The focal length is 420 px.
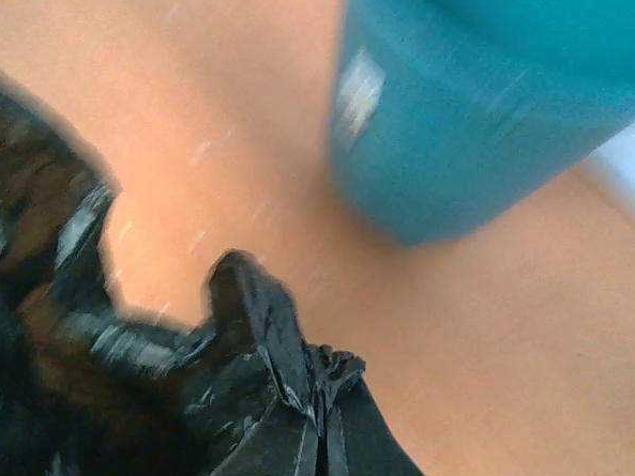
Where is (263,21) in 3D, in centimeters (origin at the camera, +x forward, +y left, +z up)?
(59.3, 7.7, 31.0)

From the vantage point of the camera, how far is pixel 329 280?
17.79 inches

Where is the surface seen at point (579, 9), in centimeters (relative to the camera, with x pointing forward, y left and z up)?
(34.3, -22.1, 19.3)

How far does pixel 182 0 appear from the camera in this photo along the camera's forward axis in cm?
58.9

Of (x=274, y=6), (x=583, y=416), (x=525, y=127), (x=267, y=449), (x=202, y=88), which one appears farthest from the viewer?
(x=274, y=6)

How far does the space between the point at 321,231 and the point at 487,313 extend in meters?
0.205

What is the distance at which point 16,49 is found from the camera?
20.33 inches

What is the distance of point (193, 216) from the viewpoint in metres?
0.459

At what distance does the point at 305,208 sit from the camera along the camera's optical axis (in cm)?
48.2

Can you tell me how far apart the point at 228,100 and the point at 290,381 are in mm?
508

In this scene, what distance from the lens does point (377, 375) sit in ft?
1.373

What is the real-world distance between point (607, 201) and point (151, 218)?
1.881ft

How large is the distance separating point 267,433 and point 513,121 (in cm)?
21.1

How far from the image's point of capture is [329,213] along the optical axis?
48.4 cm

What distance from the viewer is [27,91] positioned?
49.4cm

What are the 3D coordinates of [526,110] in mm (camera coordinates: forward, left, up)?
(209, -106, 65)

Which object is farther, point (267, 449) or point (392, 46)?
point (392, 46)

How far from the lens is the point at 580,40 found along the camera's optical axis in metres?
0.349

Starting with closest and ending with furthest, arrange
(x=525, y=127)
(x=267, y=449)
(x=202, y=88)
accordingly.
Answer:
1. (x=267, y=449)
2. (x=525, y=127)
3. (x=202, y=88)

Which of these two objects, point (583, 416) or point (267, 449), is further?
point (583, 416)

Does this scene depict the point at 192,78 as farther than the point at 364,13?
Yes

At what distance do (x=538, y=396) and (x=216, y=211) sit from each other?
0.394 metres

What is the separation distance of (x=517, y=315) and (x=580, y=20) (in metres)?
0.296
